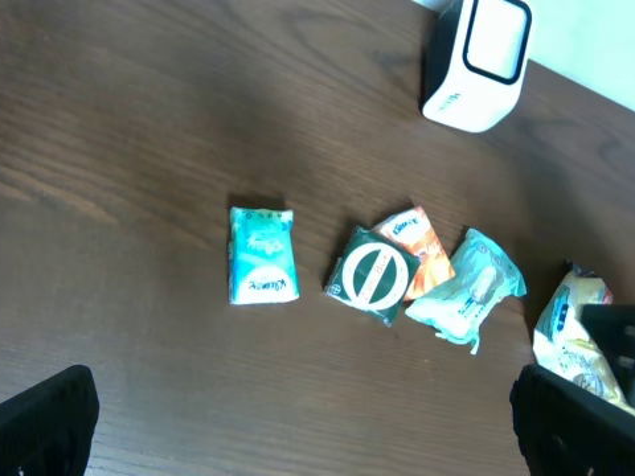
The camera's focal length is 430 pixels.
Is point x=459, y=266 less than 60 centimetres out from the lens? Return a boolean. true
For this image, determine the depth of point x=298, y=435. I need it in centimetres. roughly 34.4 centimetres
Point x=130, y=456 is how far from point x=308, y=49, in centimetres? roughly 39.0 centimetres
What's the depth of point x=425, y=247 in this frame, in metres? roughly 0.394 metres
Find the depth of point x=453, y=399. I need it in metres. roughly 0.406 metres
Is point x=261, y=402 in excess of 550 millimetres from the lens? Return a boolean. false
